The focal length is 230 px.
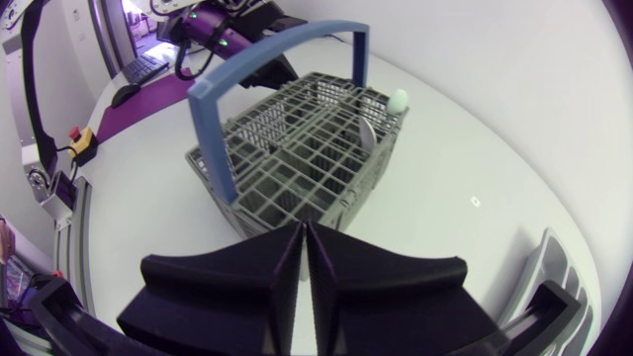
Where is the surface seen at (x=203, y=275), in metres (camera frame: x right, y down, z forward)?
(-0.020, 0.021, 0.036)

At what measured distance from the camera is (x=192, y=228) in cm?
27.3

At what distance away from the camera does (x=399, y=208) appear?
0.966ft

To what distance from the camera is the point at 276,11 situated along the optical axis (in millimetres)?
222

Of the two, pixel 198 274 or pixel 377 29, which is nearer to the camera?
pixel 198 274

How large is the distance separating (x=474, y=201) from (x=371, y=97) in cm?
24.5

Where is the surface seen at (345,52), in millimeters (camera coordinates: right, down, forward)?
(129, -383, 682)

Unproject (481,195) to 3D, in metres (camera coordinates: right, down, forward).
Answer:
(0.299, 0.049, 0.301)

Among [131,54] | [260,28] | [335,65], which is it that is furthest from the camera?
[131,54]

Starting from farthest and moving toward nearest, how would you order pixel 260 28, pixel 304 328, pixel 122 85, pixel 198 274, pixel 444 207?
pixel 122 85 → pixel 444 207 → pixel 260 28 → pixel 304 328 → pixel 198 274

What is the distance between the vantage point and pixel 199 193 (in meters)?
0.312

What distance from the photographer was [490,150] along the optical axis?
37.2 centimetres

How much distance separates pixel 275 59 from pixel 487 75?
0.496 meters

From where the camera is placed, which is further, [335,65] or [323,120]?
[335,65]

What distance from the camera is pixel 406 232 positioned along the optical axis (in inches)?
10.58

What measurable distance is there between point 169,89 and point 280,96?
495 mm

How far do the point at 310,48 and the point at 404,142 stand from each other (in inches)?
20.29

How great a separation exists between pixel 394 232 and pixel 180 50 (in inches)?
14.66

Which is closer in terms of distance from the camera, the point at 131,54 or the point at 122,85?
the point at 122,85

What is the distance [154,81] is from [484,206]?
0.956 metres

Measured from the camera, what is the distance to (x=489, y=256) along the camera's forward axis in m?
0.228

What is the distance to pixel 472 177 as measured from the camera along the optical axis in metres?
0.326

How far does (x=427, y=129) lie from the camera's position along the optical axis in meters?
0.413
